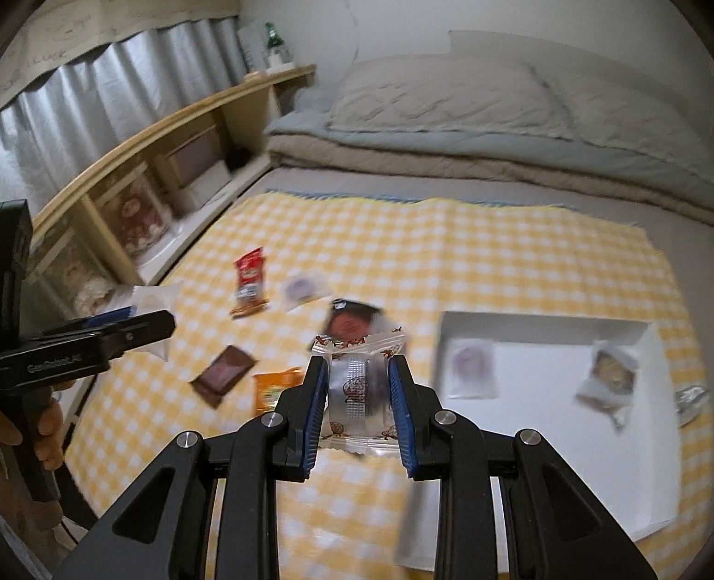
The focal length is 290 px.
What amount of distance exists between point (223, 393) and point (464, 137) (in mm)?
727

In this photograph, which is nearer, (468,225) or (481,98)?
(468,225)

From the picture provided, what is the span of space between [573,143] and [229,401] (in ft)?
2.924

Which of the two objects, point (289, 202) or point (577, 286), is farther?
point (289, 202)

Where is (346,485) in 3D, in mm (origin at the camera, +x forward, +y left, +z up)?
(232, 10, -191)

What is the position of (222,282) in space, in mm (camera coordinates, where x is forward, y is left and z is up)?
(456, 231, 13)

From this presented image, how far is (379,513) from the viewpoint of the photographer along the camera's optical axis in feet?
0.675

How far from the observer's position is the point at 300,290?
426 millimetres

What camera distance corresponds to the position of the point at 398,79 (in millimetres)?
682

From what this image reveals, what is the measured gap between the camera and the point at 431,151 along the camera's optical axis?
0.636 metres

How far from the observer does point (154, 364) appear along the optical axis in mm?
346

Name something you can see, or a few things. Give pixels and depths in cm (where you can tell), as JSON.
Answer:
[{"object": "orange long biscuit pack", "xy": [273, 389]}, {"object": "shallow white rectangular cardboard box", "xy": [546, 431]}, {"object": "red snack-bar wrapper", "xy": [251, 283], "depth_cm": 42.0}, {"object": "dark brown flat foil pouch", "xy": [222, 371], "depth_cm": 32.8}, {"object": "brown biscuit", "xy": [609, 381]}, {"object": "small silvery wrapper", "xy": [691, 398]}]

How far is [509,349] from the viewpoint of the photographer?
0.296 metres

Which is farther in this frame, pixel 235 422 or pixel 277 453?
pixel 235 422

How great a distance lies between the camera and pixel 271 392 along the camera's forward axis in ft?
0.956

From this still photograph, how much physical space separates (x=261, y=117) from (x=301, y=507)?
1031 mm

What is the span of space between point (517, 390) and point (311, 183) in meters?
0.657

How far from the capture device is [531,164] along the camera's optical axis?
1.823 feet
